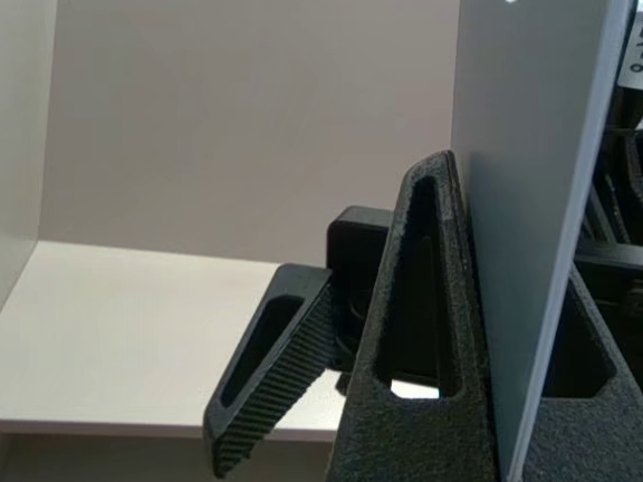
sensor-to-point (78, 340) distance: 95 centimeters
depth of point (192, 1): 108 centimeters
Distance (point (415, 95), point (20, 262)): 64 centimeters
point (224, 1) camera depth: 108 centimeters
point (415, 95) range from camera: 118 centimeters
